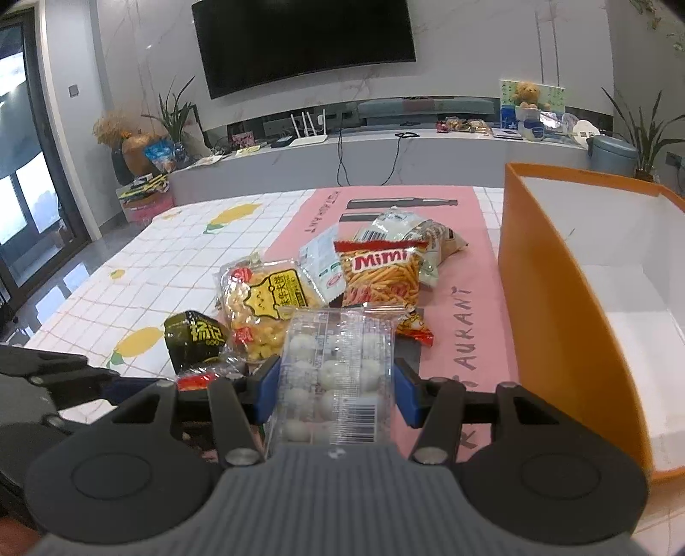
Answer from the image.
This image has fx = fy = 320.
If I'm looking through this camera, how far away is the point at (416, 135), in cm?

roughly 136.5 cm

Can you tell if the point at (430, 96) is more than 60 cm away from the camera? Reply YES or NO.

YES

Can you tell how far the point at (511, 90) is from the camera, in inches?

roughly 47.8 in

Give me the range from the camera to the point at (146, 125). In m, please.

roughly 1.818 m

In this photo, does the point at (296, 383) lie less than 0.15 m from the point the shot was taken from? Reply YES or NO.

YES

